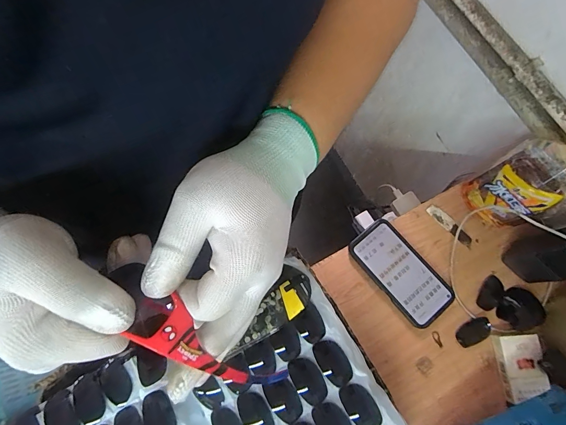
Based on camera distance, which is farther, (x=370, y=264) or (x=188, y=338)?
(x=370, y=264)

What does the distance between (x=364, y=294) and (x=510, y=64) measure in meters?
0.384

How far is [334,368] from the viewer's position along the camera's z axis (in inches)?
16.57

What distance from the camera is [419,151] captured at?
788mm

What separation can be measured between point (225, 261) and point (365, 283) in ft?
1.240

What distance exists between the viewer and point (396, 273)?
508 mm

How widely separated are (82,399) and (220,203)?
14.72 inches

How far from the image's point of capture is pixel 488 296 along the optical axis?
52.3 cm

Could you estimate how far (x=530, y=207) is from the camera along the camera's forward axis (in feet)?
1.405

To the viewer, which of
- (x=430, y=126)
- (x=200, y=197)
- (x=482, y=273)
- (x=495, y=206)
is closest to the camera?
(x=200, y=197)

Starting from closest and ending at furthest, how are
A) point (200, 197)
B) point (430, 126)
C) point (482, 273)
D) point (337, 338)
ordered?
point (200, 197), point (337, 338), point (482, 273), point (430, 126)

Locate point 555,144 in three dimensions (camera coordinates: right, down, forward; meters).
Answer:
(0.352, -0.087, 0.424)

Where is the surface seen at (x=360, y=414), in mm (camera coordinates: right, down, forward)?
(94, 246, 401)

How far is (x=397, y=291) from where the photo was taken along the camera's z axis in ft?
1.645

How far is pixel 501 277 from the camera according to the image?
52.5cm

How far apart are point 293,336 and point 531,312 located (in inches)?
14.99

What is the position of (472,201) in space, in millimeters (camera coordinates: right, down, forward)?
(297, -18, 516)

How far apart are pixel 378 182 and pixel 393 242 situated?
59.1 centimetres

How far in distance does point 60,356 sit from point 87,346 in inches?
0.51

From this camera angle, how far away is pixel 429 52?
2.005ft

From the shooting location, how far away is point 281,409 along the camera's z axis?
403 mm

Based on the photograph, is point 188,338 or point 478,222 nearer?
point 188,338
